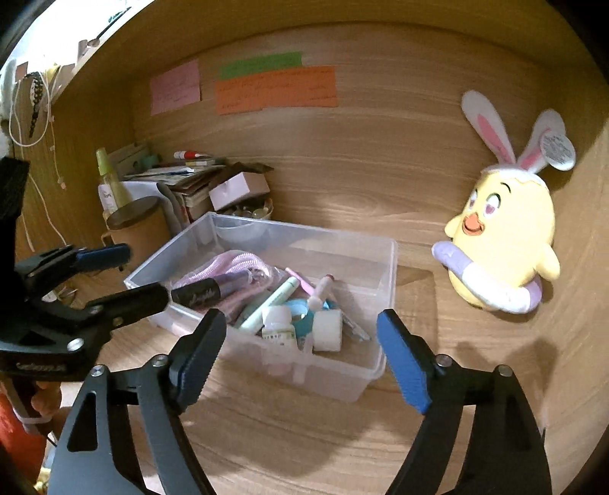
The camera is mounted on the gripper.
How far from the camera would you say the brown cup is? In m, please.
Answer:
0.259 meters.
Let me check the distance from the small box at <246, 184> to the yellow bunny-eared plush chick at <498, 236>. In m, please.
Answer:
0.329 meters.
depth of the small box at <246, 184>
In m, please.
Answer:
0.326 meters.
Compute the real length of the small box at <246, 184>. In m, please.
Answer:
0.095 meters.
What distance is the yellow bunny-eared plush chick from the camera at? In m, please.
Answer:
0.178 meters.
